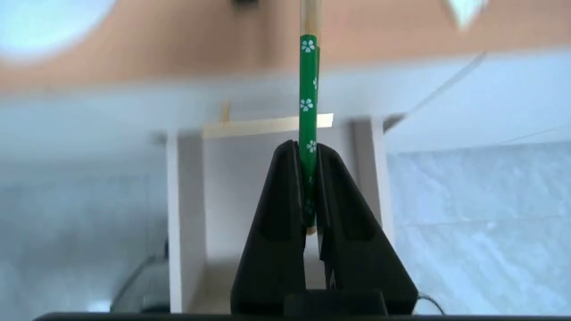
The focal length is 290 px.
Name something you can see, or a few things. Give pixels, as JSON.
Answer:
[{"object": "green flowered chopstick", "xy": [307, 72]}]

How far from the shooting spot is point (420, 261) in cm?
87.2

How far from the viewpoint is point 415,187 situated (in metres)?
0.898

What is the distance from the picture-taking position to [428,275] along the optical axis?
866 millimetres

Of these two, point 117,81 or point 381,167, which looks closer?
point 117,81

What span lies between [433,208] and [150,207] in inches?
35.37

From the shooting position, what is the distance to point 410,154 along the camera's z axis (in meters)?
0.896

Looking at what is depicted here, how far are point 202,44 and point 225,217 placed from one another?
45.0 cm

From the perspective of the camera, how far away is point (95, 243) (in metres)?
0.958

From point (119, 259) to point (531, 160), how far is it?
4.360 feet

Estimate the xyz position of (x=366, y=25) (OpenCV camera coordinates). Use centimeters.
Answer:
(5.4, -8.8, 19.2)

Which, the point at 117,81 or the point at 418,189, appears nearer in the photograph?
the point at 117,81

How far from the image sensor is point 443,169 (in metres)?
0.892

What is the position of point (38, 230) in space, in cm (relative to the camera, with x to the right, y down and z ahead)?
(-82.4, 24.2, 97.4)

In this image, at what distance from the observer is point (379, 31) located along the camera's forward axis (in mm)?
191

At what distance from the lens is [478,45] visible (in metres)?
0.189

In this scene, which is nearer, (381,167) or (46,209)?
(381,167)

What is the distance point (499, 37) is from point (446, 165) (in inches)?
31.32
